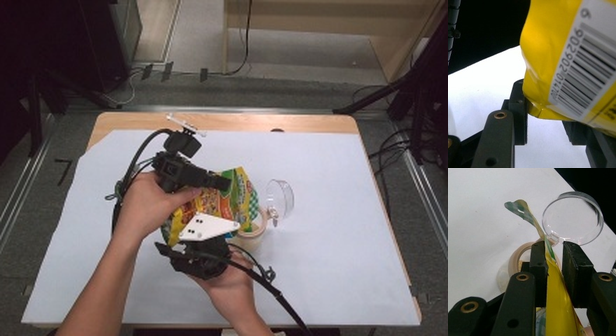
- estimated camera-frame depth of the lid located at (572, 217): 20.0 cm.
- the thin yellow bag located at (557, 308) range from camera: 7.7 cm.
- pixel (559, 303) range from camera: 7.9 cm.
